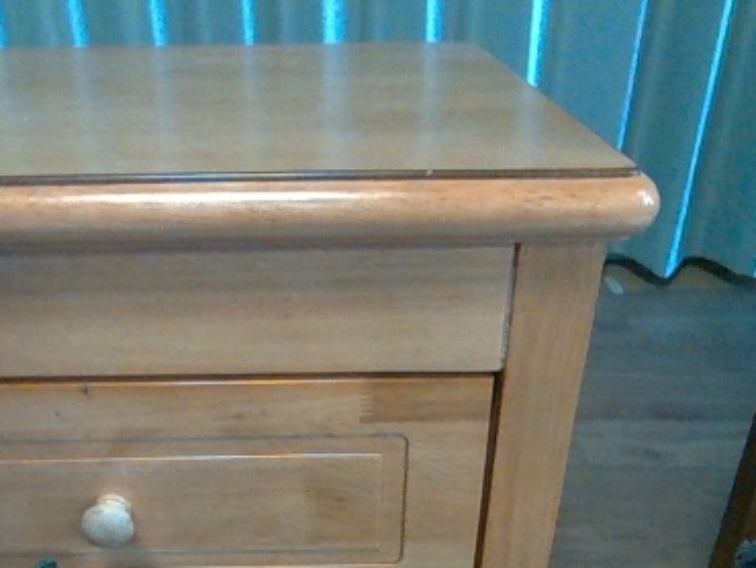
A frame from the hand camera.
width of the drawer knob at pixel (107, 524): 2.4 cm
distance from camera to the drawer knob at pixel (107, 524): 38.6 cm
